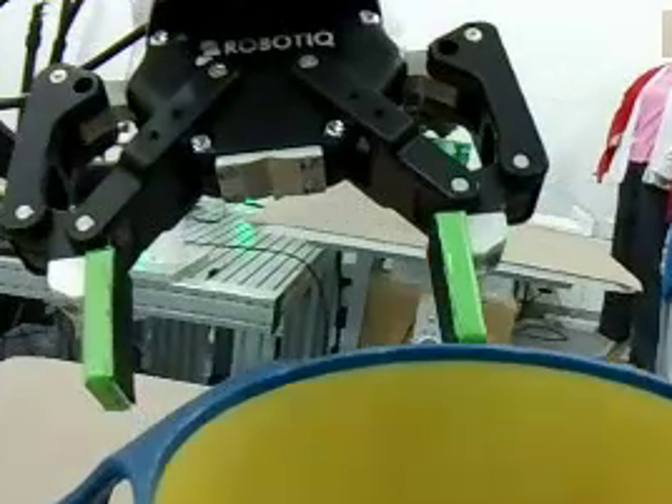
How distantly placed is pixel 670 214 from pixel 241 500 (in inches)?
144.97

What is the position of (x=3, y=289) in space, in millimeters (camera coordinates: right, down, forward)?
(-601, 50, 1568)

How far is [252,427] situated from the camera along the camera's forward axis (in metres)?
0.110

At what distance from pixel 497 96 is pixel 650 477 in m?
0.162

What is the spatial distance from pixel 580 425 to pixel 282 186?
0.510 feet

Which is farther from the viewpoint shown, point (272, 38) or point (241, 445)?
point (272, 38)

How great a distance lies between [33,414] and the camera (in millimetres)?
519

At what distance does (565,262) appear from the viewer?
1454 millimetres

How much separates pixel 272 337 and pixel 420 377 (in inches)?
54.61

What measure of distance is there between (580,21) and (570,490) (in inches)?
178.00

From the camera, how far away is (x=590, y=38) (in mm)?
4322

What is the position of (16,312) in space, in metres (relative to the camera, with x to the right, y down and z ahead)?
(-0.633, 0.099, 1.717)

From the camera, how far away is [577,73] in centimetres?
435.5

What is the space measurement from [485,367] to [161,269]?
145.4 centimetres

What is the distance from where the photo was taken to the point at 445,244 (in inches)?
9.14

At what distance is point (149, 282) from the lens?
1513 mm

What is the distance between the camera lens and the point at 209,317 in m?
1.486

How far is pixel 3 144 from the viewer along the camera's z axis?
41.2cm

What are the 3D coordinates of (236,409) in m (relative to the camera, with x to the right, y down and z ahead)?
(-0.012, 0.019, 0.108)
